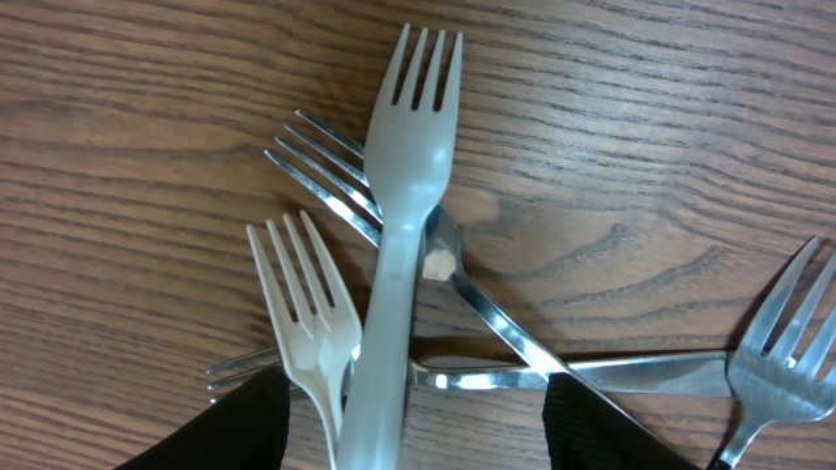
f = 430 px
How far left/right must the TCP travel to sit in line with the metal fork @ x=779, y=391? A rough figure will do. right by 0.12 metres
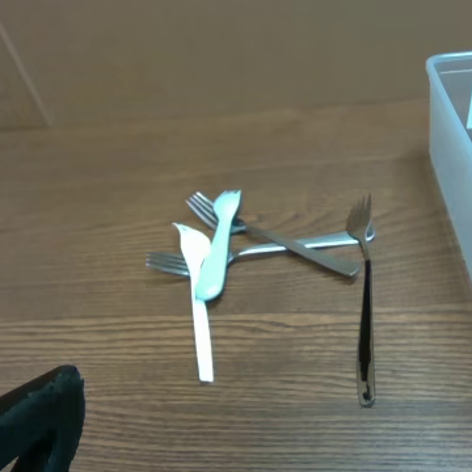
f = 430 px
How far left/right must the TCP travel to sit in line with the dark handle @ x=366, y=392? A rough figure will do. right by 0.04 metres
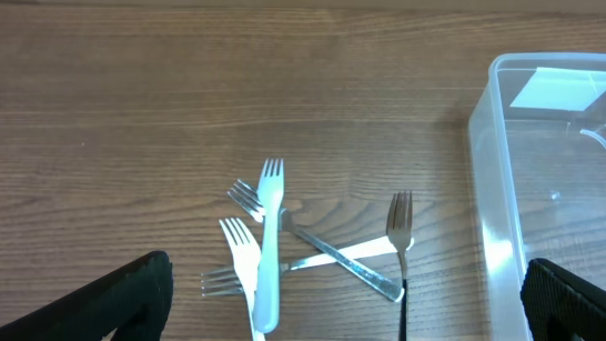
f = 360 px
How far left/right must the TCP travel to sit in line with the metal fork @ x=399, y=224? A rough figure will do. right by 0.05 metres
